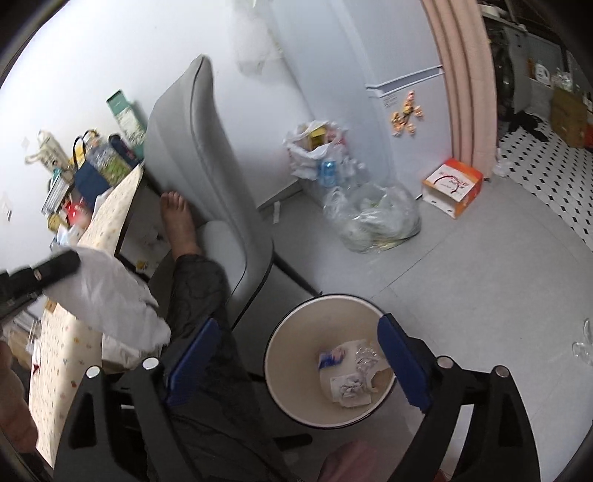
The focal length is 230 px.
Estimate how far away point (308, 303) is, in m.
0.42
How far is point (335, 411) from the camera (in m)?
0.43
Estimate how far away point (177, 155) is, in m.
0.56
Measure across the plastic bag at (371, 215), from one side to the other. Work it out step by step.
True span ≈ 27.0 cm
Opposite edges: (366, 182), (377, 248)
Span in pixels = √((377 - 366)² + (248 - 182)²) = 67 px
